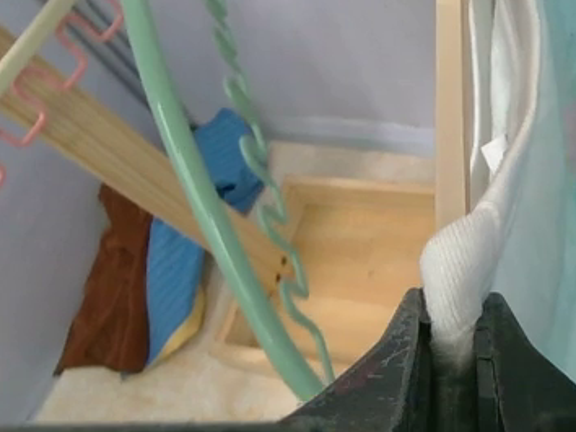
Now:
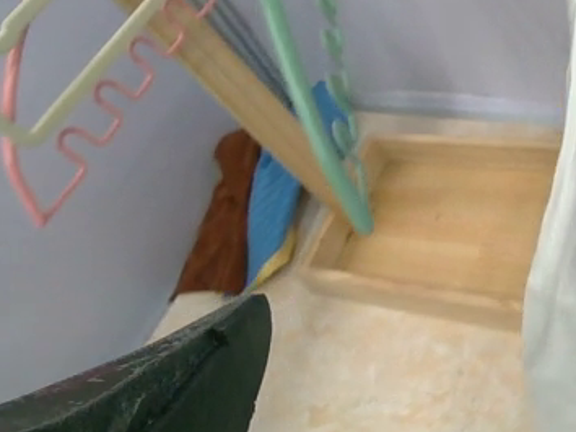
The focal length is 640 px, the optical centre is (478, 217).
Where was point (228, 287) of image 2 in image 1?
[126, 366]
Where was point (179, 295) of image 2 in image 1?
[66, 370]
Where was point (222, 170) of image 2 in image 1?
[109, 216]
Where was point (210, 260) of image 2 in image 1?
[102, 328]
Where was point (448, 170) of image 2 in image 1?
[379, 217]
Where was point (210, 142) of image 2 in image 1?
[93, 182]
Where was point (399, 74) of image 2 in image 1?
[316, 100]
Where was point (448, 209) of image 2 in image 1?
[382, 265]
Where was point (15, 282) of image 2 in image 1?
out of view
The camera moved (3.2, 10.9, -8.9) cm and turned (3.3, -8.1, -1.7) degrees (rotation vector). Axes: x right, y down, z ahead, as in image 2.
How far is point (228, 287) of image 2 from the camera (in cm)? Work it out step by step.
Same point in image 1: (126, 366)
Lens distortion: small
Corrected for the turn = (126, 366) rotated by (-3.3, 8.1, 1.7) degrees = (228, 386)
Disparity in y = 386 − 287 = 99 px
Pixels from centre = 386 − 217 = 169 px
Depth = (focal length × move down − pixels from centre × move ahead) / disparity = (640 × 10.9 − 169 × (-8.9)) / 99 = (6976 − (-1504.1)) / 99 = 8480.1 / 99 = 85.7 cm
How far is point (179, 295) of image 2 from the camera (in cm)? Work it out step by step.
Same point in image 1: (66, 370)
Lens distortion: too large to triangulate
Estimated depth ≈ 93.1 cm
